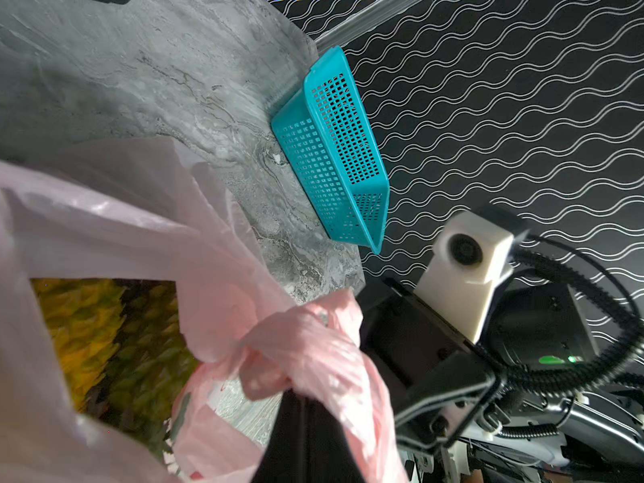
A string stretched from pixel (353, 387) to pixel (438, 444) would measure 5 inches.
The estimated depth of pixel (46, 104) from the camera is 8 inches.
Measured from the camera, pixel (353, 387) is 3 inches away.
